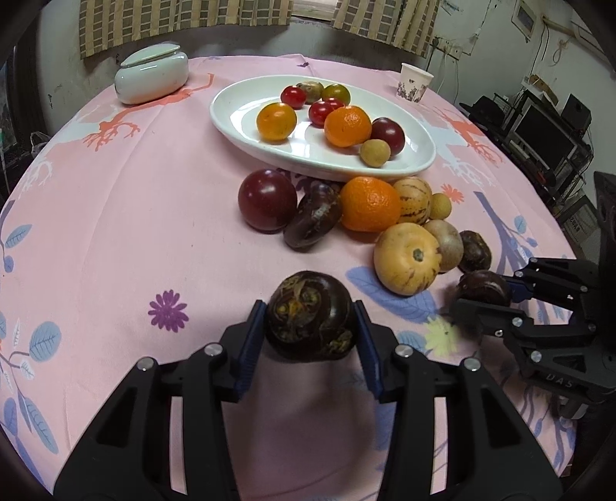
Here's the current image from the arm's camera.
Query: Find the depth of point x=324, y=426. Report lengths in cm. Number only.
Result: 9.5
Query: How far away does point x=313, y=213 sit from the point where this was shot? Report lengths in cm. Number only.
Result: 13.4
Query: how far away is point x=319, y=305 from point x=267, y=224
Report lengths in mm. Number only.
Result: 67
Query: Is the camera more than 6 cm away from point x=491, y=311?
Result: Yes.
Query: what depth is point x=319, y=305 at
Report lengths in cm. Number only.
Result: 10.2
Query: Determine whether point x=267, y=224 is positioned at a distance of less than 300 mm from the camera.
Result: Yes.
